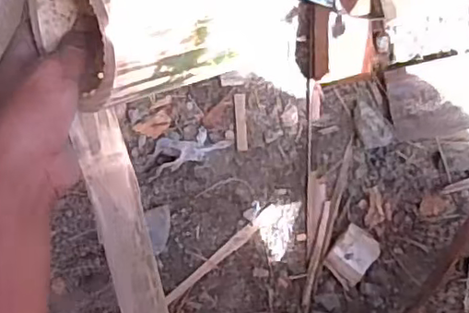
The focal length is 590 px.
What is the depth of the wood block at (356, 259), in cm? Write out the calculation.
Edge pixels: (369, 232), (335, 277)
True size ~ 5.4 cm
Size in pixels = sqrt((369 - 335)**2 + (277 - 232)**2) = 56 px
Depth = focal length * true size / size in pixels = 590 * 5.4 / 56 = 56.9 cm
